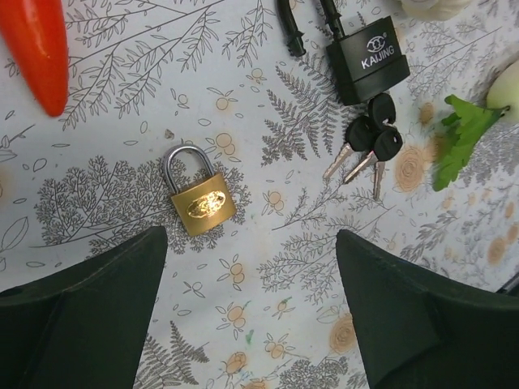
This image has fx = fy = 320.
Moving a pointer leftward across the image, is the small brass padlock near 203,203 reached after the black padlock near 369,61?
yes

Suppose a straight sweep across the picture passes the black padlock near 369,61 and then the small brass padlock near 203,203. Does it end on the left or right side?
left

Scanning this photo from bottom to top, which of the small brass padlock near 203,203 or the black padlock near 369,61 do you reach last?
the black padlock

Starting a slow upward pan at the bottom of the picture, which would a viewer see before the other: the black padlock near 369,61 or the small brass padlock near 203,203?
the small brass padlock

